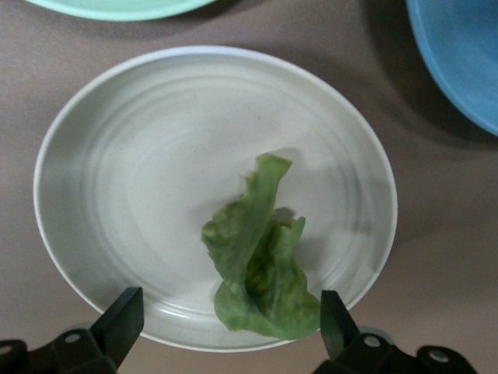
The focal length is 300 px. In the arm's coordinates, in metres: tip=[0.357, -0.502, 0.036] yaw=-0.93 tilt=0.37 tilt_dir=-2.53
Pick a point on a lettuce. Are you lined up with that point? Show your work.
Lettuce: pixel (261, 269)
Going straight down, the gripper lands at: (232, 304)
Offset right in the picture ≈ 0.016 m
Offset up in the picture ≈ 0.016 m
Picture right, in the arm's axes = (cos(yaw), sin(yaw)) = (cos(-0.93), sin(-0.93)) = (0.598, -0.802)
Picture up, in the arm's axes = (-sin(yaw), cos(yaw)) = (0.802, 0.598)
Move = offset right × picture right + offset up × picture up = 0.016 × (0.598, -0.802) + 0.016 × (0.802, 0.598) = (0.022, -0.003) m
Target = tip + move = (0.357, -0.502) + (0.022, -0.003) = (0.379, -0.505) m
Length of the move = √(0.022² + (-0.003)²) = 0.022 m
Lined up (within 0.02 m)? 0.022 ≥ 0.02, so no
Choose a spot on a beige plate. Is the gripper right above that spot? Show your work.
Beige plate: pixel (117, 171)
Going straight down, the gripper lands at: (232, 304)
Offset right in the picture ≈ -0.065 m
Offset up in the picture ≈ 0.063 m
Picture right, in the arm's axes = (cos(yaw), sin(yaw)) = (cos(-0.93), sin(-0.93)) = (0.598, -0.802)
Picture up, in the arm's axes = (-sin(yaw), cos(yaw)) = (0.802, 0.598)
Move = offset right × picture right + offset up × picture up = -0.065 × (0.598, -0.802) + 0.063 × (0.802, 0.598) = (0.012, 0.090) m
Target = tip + move = (0.357, -0.502) + (0.012, 0.090) = (0.369, -0.412) m
Length of the move = √(0.012² + 0.090²) = 0.091 m
Lined up (within 0.02 m)? 0.091 ≥ 0.02, so no
